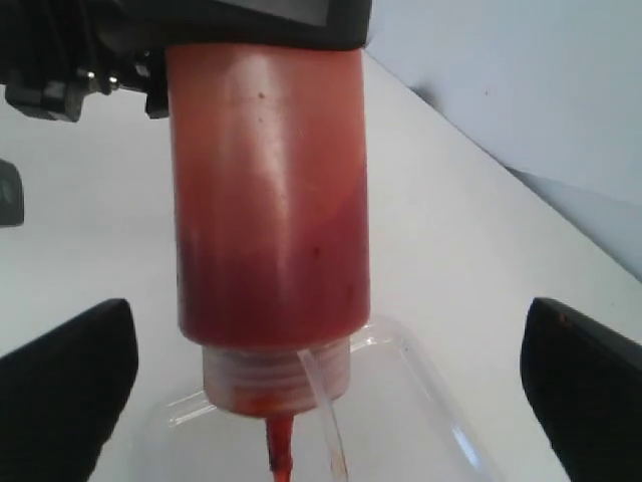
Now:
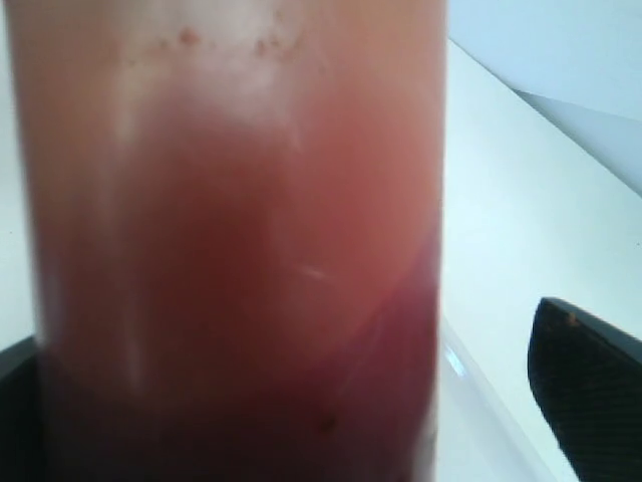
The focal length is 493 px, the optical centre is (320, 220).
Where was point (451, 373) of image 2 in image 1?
[449, 418]
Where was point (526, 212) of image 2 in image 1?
[523, 278]
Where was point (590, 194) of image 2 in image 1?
[582, 263]
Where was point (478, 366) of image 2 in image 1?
[474, 412]
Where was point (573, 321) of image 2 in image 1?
on the gripper
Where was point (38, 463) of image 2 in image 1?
on the gripper
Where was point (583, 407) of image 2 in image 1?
on the gripper
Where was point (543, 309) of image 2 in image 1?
on the gripper
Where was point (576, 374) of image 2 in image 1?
on the gripper
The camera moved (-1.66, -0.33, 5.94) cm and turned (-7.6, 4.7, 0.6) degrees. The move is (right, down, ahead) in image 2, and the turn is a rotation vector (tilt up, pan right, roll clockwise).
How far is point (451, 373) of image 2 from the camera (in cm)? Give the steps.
Same point in image 1: (449, 418)
Lens distortion: small
Corrected for the turn = (449, 418) rotated by (7.6, -4.7, -0.6) degrees = (404, 342)
Shift in x = 404 - 451 = -47 px
Pixels from centre = 404 - 320 = 84 px
Depth = (focal length * move right - pixels from centre * move ahead) / shift = (493 * (-1.66) - 84 * 5.94) / (-47) = (-818.38 - 498.96) / (-47) = -1317.34 / (-47) = 28.0 cm
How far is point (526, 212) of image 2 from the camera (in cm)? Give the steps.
Same point in image 1: (523, 278)
Lens distortion: small
Corrected for the turn = (523, 278) rotated by (7.6, -4.7, -0.6) degrees = (476, 210)
Shift in x = 476 - 526 = -50 px
Pixels from centre = 476 - 320 = 156 px
Depth = (focal length * move right - pixels from centre * move ahead) / shift = (493 * (-1.66) - 156 * 5.94) / (-50) = (-818.38 - 926.64) / (-50) = -1745.02 / (-50) = 34.9 cm
